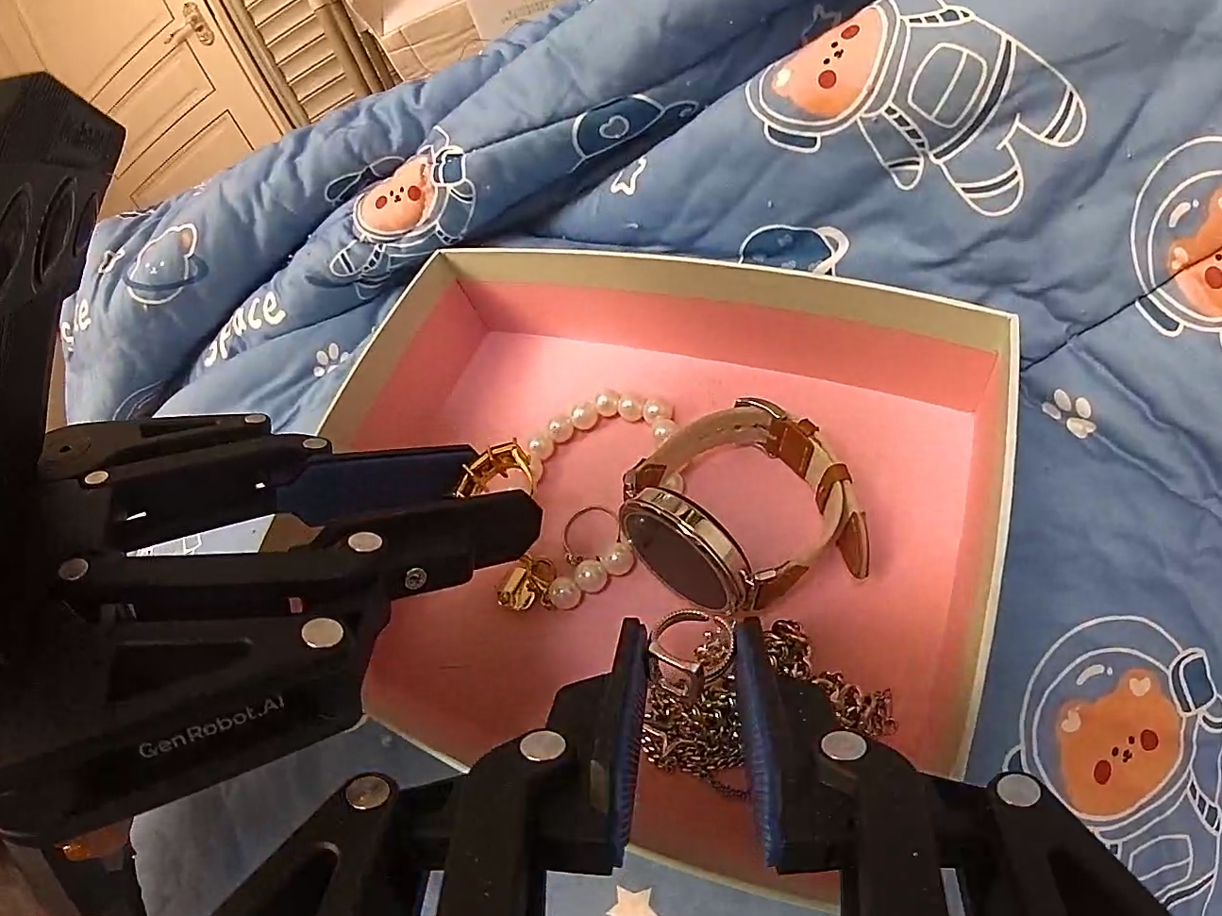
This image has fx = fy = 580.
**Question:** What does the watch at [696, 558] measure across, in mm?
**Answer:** ~63 mm

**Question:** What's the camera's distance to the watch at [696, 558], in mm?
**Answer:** ~140 mm

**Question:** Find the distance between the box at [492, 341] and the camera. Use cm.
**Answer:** ~22.9 cm

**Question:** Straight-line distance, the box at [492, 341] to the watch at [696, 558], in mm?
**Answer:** ~145 mm

